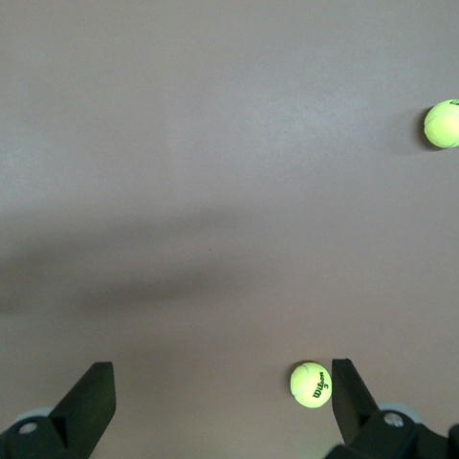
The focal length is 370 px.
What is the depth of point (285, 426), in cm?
65.3
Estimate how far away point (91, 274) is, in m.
0.60
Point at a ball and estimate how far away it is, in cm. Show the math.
Pixel: (450, 123)
Edge pixels: (450, 99), (450, 147)
Span in the image = 147 − 99 = 48 px
True span ≈ 6.5 cm
Distance from the camera = focal length × true span / span in the image = 370 × 6.5 / 48 = 50.1 cm
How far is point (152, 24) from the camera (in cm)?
52.6
